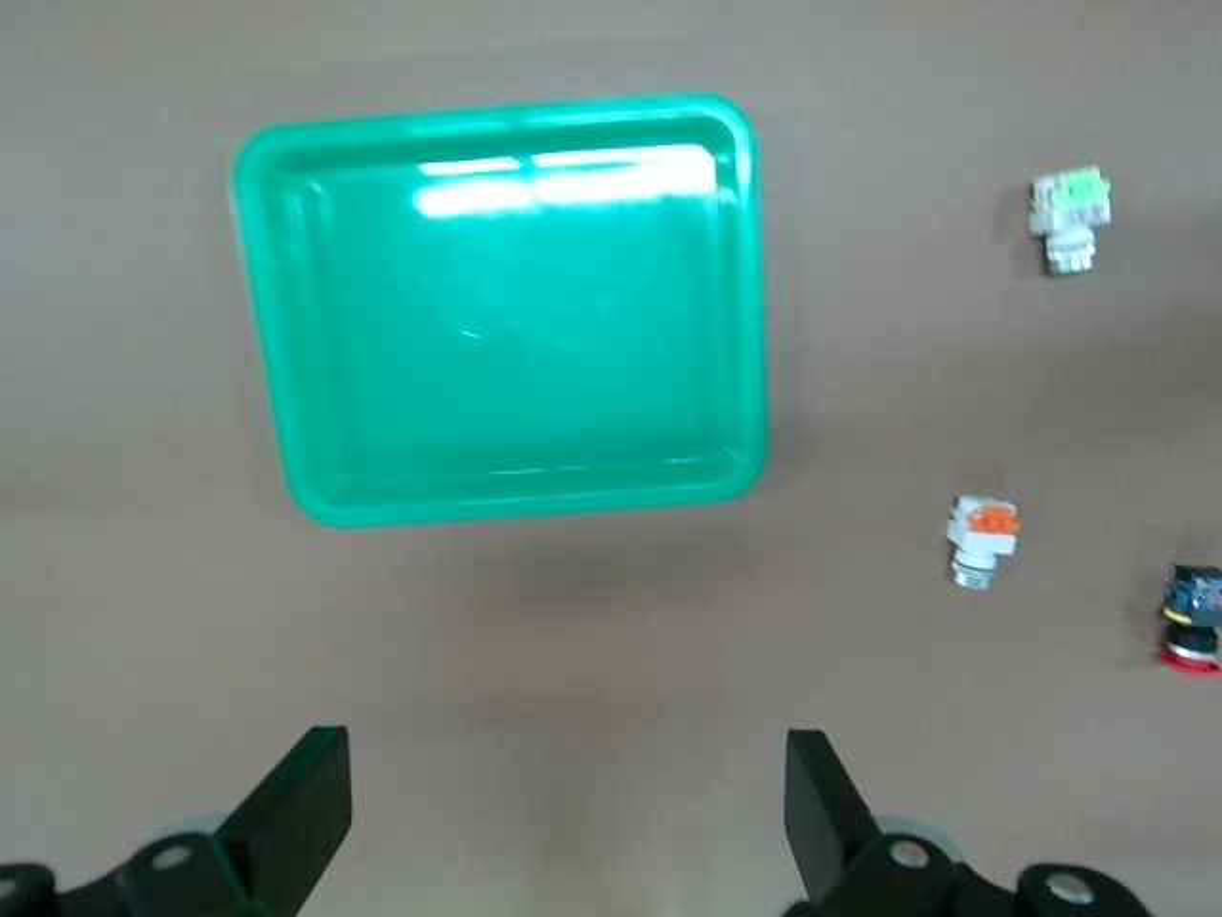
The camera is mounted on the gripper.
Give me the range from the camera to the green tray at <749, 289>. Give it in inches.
19.0
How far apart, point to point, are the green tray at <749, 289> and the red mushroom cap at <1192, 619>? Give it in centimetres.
41.5
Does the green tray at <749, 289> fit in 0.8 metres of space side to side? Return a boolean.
True
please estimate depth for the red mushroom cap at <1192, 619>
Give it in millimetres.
544
